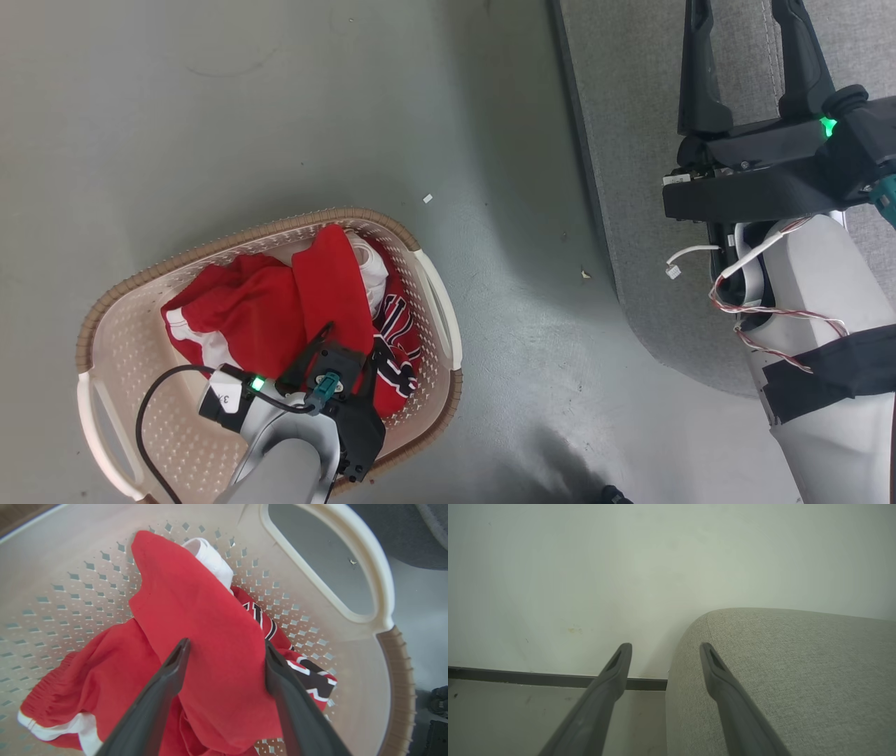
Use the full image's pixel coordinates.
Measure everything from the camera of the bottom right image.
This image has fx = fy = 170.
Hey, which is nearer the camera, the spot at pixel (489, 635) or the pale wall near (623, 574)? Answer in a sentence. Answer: Of the pale wall near (623, 574) and the spot at pixel (489, 635), the one nearer the lens is the pale wall near (623, 574).
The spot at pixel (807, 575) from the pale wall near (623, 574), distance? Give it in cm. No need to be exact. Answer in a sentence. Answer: distance from the spot at pixel (807, 575) to the pale wall near (623, 574) is roughly 36 cm
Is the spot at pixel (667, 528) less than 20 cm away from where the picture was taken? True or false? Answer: False
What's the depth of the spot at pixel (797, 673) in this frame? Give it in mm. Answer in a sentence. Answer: The z-distance from the camera to the spot at pixel (797, 673) is 156 mm.
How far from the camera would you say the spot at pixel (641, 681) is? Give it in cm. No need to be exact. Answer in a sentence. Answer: The distance from the camera to the spot at pixel (641, 681) is 51 cm.
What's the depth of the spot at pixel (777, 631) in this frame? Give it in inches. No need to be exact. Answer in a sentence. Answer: The camera sees the spot at pixel (777, 631) at a depth of 8 in.
